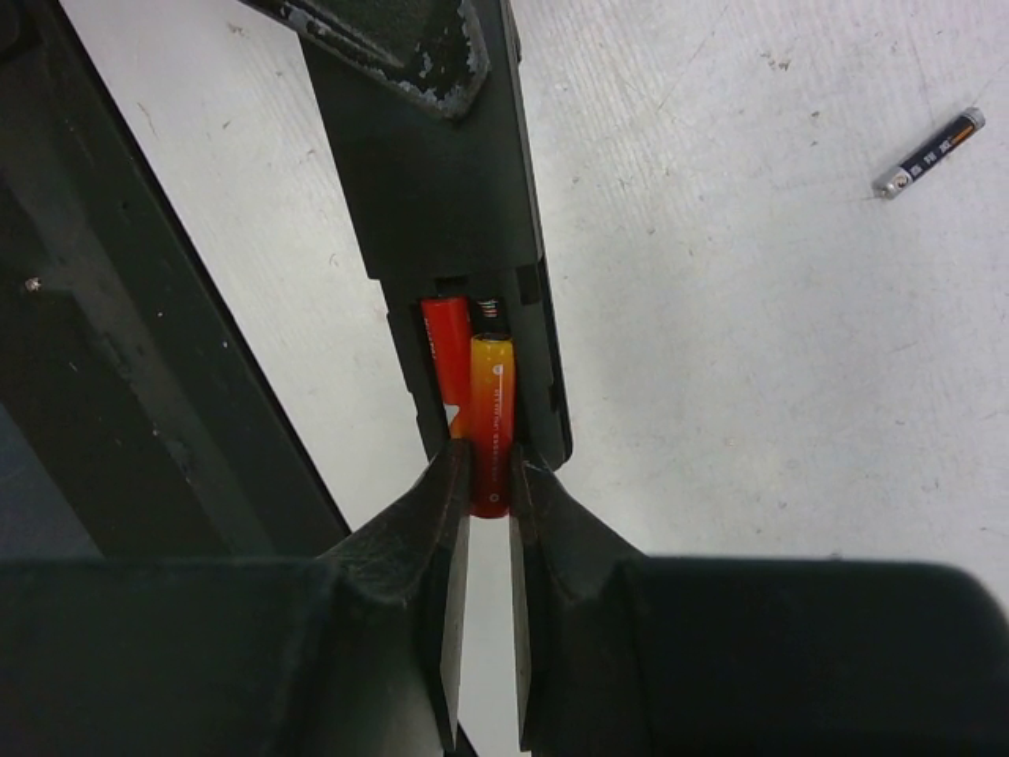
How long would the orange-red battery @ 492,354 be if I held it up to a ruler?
4.2 centimetres.
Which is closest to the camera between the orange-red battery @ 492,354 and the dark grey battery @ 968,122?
The orange-red battery.
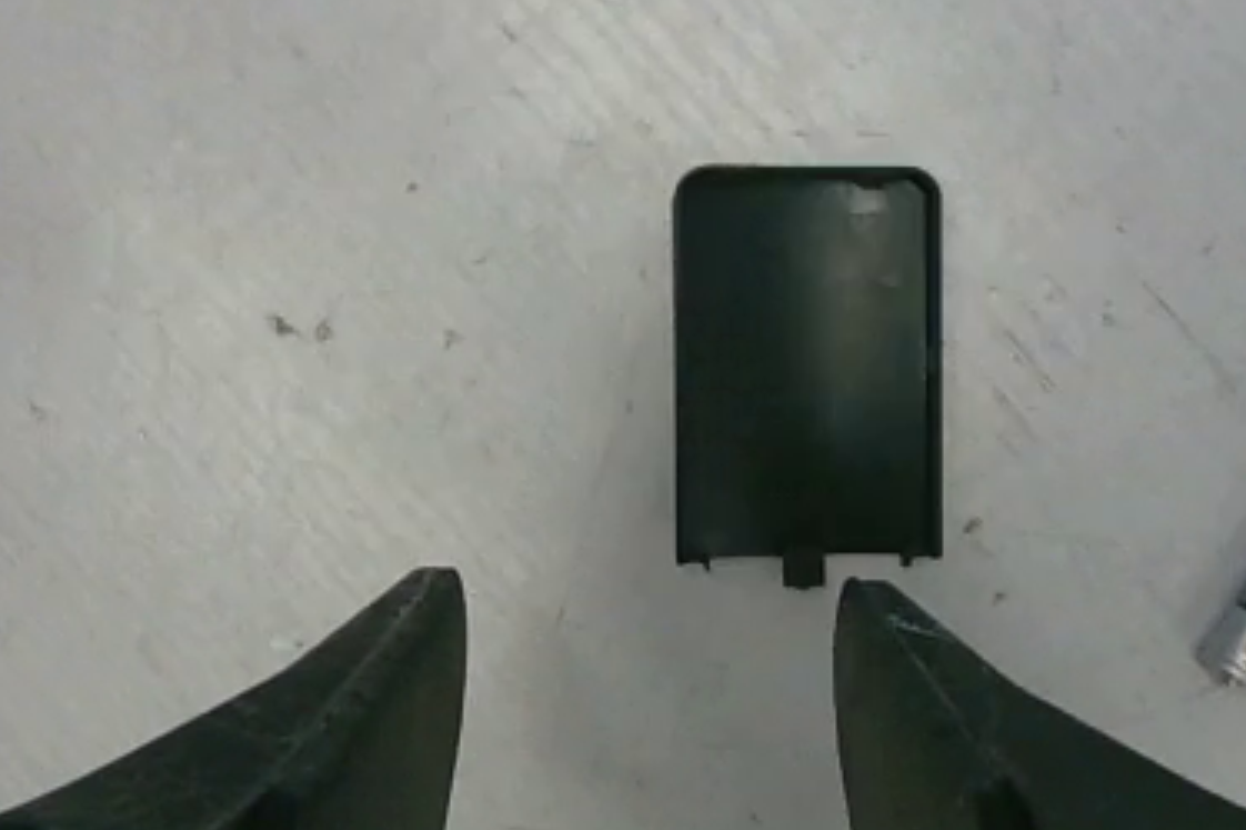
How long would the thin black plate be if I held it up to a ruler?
6.1 centimetres.
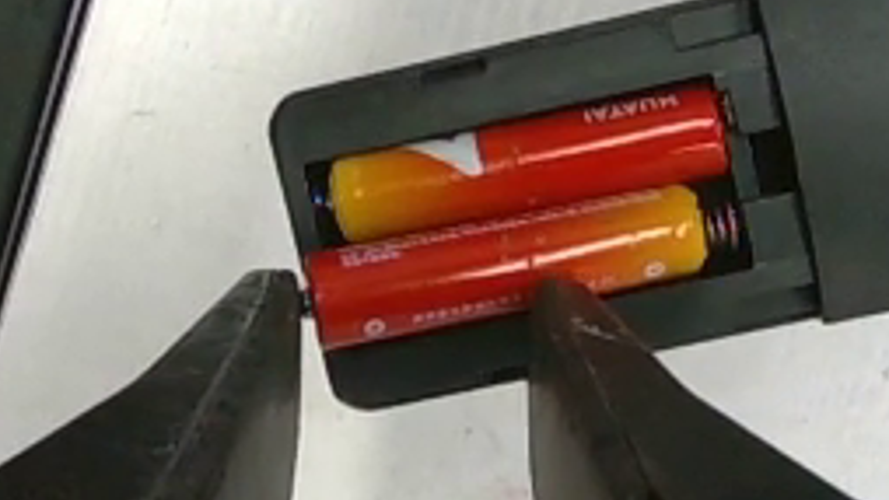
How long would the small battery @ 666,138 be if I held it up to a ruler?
4.5 centimetres.
